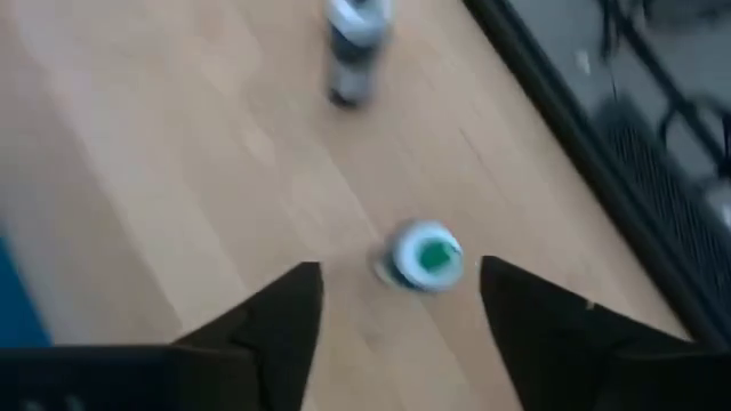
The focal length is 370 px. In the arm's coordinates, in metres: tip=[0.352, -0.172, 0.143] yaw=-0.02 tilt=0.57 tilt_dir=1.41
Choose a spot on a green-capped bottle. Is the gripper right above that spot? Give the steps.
Green-capped bottle: at (425, 257)
Where the gripper would land: (363, 278)
Gap right in the image: about 0.020 m
Gap up in the image: about 0.008 m
Image right, in the arm's axes = (cos(yaw), sin(yaw)) = (cos(-0.02), sin(-0.02)) = (1.000, -0.020)
Image up, in the arm's axes = (-sin(yaw), cos(yaw)) = (0.020, 1.000)
Move = gap right * image right + gap up * image up = 0.020 * (1.000, -0.020) + 0.008 * (0.020, 1.000) = (0.020, 0.008) m
Goal = tip + move = (0.352, -0.172) + (0.020, 0.008) = (0.372, -0.164) m
Distance to move = sqrt(0.020^2 + 0.008^2) = 0.022 m
Lined up (within 0.02 m)? 0.022 >= 0.02, so no
